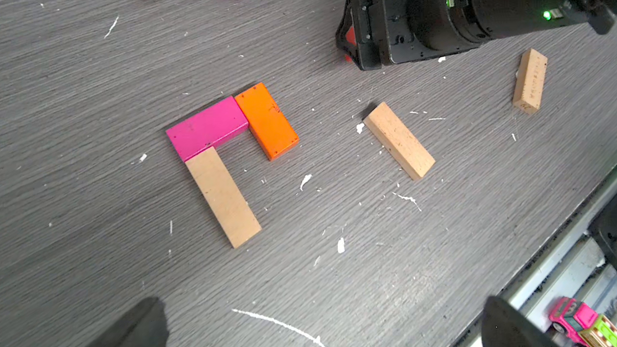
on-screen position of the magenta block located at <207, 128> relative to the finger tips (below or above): above
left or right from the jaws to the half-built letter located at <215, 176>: left
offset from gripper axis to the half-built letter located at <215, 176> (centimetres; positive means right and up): (-7.9, -5.7)
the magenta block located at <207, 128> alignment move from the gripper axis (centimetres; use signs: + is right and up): (-8.9, -3.0)
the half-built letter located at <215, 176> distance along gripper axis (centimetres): 15.5
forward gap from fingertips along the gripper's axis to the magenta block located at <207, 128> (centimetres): 17.9
